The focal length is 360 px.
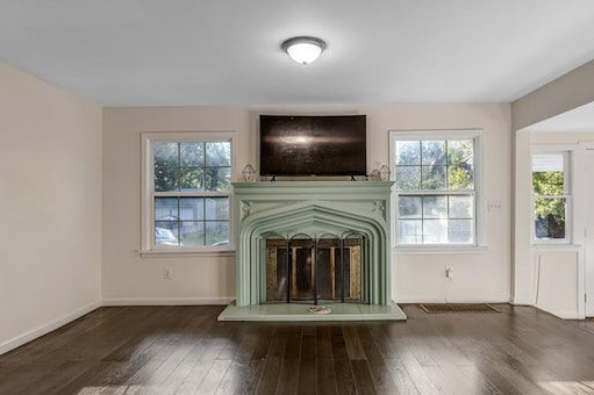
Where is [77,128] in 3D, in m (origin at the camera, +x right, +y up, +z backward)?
(-2.45, 0.77, -4.18)

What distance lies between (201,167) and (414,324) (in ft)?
10.3

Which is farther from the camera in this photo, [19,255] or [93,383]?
[19,255]

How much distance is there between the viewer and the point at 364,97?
13.6 feet

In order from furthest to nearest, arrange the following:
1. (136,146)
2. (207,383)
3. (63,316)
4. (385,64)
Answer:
1. (136,146)
2. (63,316)
3. (385,64)
4. (207,383)

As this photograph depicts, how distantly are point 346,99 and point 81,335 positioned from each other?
371 cm

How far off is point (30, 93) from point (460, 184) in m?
4.76

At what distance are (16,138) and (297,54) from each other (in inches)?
103

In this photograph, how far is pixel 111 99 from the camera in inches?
171

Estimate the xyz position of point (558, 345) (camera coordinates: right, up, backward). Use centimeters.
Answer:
(228, -129, -295)

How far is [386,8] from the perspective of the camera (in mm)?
2314

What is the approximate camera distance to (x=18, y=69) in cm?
339

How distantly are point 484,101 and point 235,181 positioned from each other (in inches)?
125

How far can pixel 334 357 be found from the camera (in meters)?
2.81

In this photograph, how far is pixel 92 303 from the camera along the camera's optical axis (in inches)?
172

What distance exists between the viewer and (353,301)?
423cm

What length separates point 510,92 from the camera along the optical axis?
395 cm

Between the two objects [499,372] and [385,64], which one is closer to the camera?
[499,372]

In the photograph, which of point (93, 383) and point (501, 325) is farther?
point (501, 325)

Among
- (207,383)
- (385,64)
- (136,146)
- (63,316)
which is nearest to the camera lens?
(207,383)

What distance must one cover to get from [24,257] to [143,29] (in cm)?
236

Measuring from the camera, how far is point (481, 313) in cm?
390

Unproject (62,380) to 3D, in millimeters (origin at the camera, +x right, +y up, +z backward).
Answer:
(-1650, -1295, -2566)
